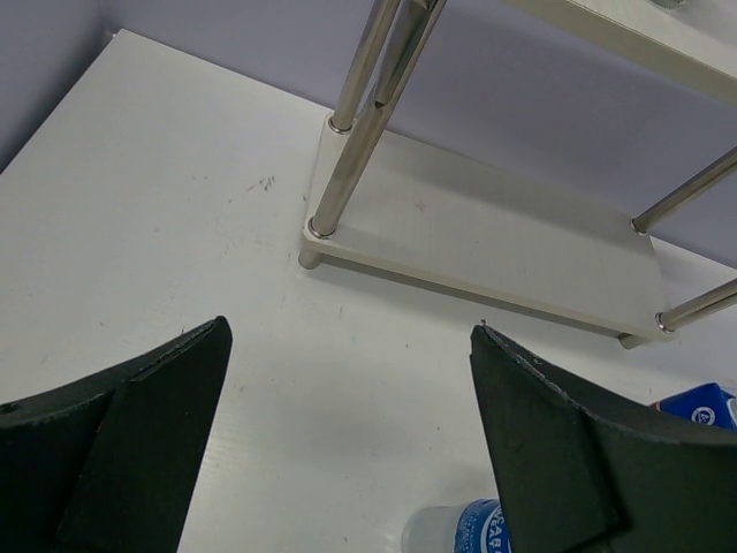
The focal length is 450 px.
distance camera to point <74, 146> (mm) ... 489
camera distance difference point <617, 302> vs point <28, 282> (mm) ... 158
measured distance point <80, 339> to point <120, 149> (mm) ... 229
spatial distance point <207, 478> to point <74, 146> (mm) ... 382
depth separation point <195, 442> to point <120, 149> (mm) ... 386
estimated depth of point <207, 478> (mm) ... 382
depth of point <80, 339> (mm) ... 400
